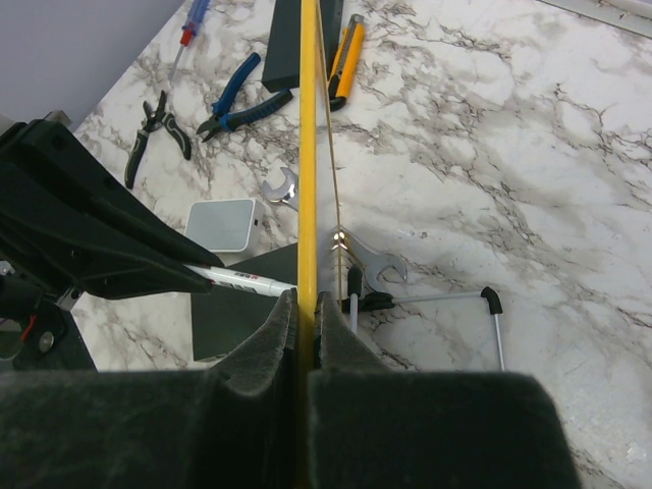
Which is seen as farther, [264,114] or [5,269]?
[5,269]

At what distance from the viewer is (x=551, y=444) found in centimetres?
3.0

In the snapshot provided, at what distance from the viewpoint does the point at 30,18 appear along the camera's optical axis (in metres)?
0.63

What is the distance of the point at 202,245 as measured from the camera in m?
0.50

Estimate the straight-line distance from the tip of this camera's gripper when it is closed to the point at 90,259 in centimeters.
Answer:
16.9

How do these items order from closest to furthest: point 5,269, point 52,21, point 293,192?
point 293,192
point 5,269
point 52,21

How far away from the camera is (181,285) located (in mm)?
244

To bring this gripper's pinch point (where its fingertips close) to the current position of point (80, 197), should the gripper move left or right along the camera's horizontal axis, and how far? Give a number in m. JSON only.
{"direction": "left", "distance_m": 0.134}

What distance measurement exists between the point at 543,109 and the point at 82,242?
1.393ft

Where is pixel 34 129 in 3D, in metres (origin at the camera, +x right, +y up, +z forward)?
(-0.158, 0.063, 0.210)

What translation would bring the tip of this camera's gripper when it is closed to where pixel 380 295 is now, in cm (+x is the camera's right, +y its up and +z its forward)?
(5.8, -3.0, 25.6)

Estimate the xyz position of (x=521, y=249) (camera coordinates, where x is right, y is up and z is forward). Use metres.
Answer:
(0.180, -0.002, 0.373)

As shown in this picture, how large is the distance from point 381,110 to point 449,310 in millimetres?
253

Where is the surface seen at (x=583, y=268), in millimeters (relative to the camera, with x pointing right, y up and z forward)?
(224, -18, 348)

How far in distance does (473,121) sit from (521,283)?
18.3 cm

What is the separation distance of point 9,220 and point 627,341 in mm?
430

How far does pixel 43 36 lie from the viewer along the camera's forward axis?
657mm

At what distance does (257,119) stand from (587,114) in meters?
0.40

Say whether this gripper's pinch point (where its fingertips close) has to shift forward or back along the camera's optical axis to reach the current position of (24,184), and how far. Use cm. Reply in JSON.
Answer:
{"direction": "forward", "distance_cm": 4.8}

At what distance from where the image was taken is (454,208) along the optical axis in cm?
41.0

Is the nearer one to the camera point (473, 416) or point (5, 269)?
point (473, 416)

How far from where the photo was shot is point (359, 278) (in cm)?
41.5

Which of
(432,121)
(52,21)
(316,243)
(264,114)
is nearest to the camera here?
(316,243)

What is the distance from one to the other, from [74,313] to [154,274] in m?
0.45

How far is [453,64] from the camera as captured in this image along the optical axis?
46.2 cm

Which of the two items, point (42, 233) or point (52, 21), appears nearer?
point (42, 233)

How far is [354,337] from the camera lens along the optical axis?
9.7 cm
